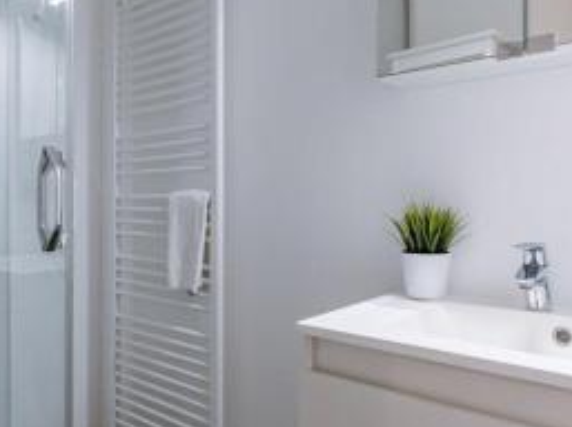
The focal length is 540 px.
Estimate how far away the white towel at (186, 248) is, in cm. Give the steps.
Opposite edges: (190, 189), (185, 292)
True size ~ 36.3 cm
Size in the image = sqrt((190 - 185)**2 + (292 - 189)**2) = 103 px
Distance from the camera = focal length * true size / size in the image = 540 * 36.3 / 103 = 190.3 cm
